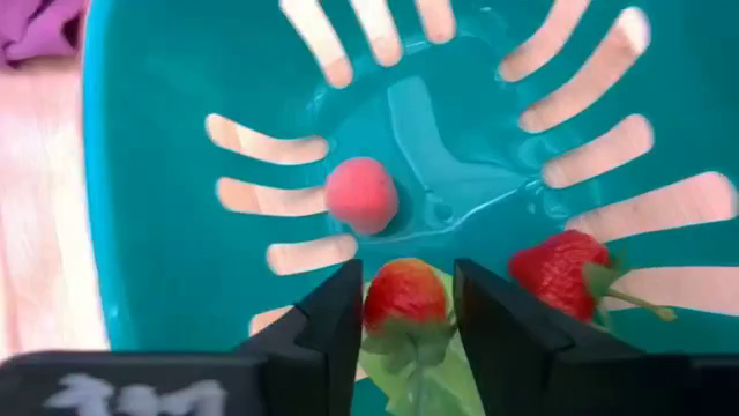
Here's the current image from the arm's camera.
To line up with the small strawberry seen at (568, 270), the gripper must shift right.
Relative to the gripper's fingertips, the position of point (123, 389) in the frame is lower.
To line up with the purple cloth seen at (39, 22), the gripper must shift left.
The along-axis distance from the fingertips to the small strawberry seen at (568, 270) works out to 1.6 centimeters.
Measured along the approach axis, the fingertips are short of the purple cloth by 16.6 centimeters.
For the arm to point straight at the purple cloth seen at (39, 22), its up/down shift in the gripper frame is 8.5 centimeters up.
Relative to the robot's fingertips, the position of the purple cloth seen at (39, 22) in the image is higher.
